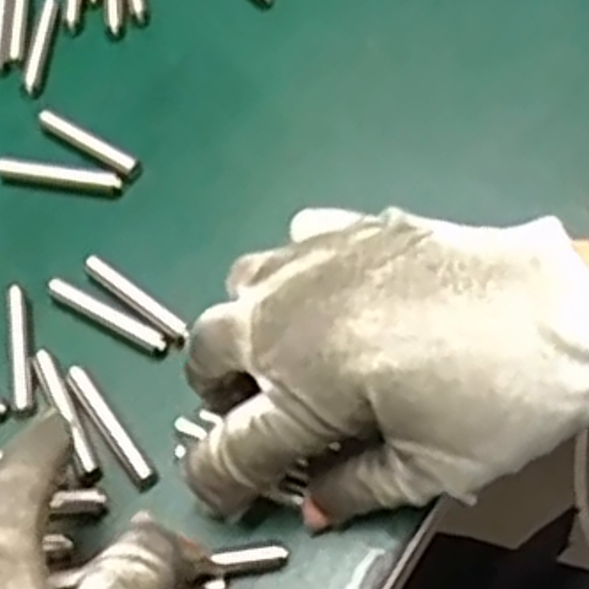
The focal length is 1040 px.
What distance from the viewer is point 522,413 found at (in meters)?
0.27

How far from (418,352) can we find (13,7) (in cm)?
27.2

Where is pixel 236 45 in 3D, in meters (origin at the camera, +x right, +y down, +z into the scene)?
(-0.024, -0.104, 0.436)

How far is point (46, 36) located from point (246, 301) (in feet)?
0.65

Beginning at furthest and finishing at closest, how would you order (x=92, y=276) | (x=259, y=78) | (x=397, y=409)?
1. (x=259, y=78)
2. (x=92, y=276)
3. (x=397, y=409)

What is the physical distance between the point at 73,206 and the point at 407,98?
0.14m

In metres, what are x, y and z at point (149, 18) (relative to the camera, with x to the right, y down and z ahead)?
(-0.061, -0.117, 0.448)

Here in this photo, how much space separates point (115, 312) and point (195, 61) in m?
0.12

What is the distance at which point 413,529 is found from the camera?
0.32m

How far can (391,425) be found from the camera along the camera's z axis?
27.6 centimetres

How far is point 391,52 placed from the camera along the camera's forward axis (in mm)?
422

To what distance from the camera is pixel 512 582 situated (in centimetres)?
52.1

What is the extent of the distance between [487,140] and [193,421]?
0.16 metres

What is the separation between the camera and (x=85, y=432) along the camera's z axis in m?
0.34

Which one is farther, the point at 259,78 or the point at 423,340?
the point at 259,78

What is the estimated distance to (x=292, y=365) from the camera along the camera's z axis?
28.5 centimetres

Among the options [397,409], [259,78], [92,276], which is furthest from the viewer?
[259,78]

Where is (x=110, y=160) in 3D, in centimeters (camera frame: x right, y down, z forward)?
(-6.9, -5.1, 40.1)

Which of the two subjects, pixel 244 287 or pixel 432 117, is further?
pixel 432 117

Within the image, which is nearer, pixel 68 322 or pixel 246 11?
pixel 68 322

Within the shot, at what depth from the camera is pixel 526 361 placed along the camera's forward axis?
10.59 inches

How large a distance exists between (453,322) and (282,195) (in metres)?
0.13

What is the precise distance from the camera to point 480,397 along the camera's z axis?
10.65 inches
